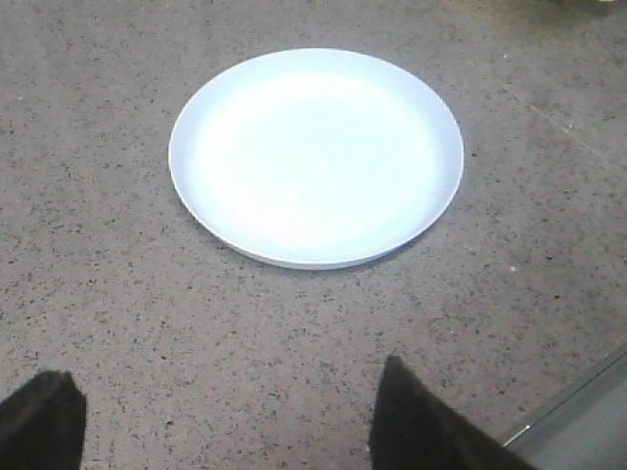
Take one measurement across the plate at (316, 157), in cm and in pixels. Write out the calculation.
Real size ≈ 18.1 cm
Opposite edges: (169, 158), (462, 158)
Size in the image = 462 − 169 = 293 px
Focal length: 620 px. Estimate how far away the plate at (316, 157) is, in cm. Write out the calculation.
Depth = focal length × real size / size in the image = 620 × 18.1 / 293 = 38.3 cm
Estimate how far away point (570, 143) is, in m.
0.41
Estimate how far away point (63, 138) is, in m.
0.44
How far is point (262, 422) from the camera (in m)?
0.32
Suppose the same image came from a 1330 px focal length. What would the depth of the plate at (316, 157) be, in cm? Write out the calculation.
Depth = focal length × real size / size in the image = 1330 × 18.1 / 293 = 82.2 cm
